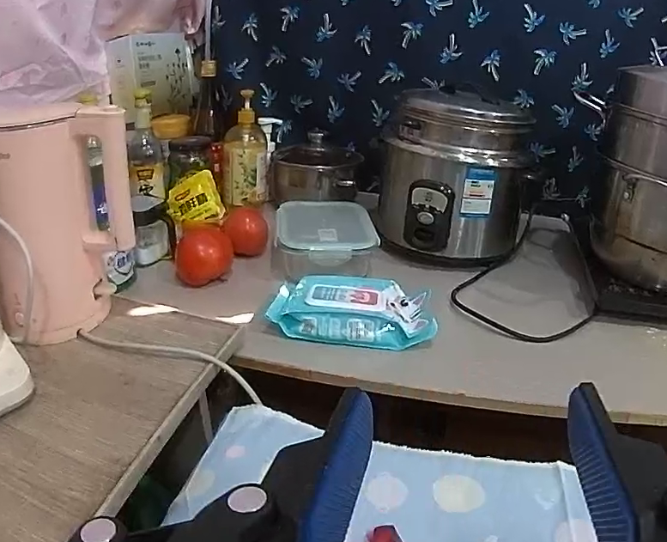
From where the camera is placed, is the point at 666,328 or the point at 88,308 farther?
the point at 666,328

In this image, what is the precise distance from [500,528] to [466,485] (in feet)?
0.189

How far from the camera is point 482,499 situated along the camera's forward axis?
42.7 cm

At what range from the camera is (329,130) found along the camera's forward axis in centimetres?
112.3

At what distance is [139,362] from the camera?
531 mm

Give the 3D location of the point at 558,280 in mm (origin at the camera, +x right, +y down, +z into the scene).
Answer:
(366, 17, 808)

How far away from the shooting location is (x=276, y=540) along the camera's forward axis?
0.078 m

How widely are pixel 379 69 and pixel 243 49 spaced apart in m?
0.317

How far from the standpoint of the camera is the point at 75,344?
0.549 m

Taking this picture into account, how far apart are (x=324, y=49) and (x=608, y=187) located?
2.121ft

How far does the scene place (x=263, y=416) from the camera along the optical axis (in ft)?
1.743

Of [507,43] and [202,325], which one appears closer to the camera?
[202,325]

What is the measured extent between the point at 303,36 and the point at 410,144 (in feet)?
1.438

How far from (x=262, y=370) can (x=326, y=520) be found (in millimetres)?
525

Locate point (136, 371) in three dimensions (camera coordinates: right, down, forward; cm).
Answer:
(-20.9, 10.2, 51.7)

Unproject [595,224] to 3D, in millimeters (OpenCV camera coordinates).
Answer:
(410, -74, 758)

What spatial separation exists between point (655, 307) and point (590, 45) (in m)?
0.536

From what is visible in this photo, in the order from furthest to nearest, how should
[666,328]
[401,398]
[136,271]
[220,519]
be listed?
[136,271], [666,328], [401,398], [220,519]

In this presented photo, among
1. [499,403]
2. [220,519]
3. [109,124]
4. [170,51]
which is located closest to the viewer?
[220,519]

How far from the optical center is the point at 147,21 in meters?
0.930

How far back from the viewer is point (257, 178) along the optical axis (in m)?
0.975

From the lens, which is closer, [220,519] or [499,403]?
[220,519]

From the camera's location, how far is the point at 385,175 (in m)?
0.835
